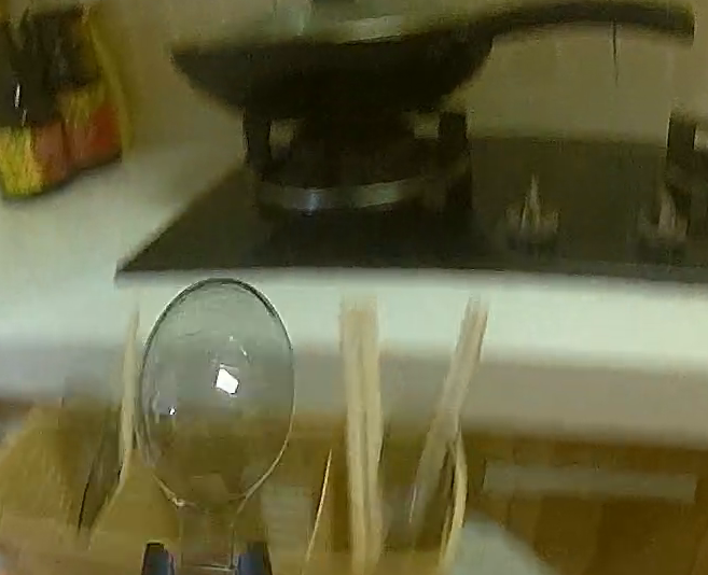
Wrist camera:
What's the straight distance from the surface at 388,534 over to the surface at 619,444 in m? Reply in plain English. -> Measured in 3D, the distance from the surface at 388,534 to the surface at 619,444 is 0.204m.
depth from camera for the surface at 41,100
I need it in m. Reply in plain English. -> Seen from the camera, the surface at 41,100 lies at a depth of 0.755m.
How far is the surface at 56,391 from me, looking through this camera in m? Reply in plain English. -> The distance from the camera to the surface at 56,391 is 0.436m.
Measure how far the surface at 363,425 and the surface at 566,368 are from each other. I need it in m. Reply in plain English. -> Measured in 3D, the distance from the surface at 363,425 to the surface at 566,368 is 0.159m.
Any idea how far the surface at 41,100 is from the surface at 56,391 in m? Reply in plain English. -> The estimated distance from the surface at 56,391 to the surface at 41,100 is 0.485m.
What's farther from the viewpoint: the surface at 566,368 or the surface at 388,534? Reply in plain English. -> As for the surface at 566,368 and the surface at 388,534, the farther away is the surface at 566,368.
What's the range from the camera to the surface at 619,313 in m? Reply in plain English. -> The estimated depth of the surface at 619,313 from the camera is 0.381m.
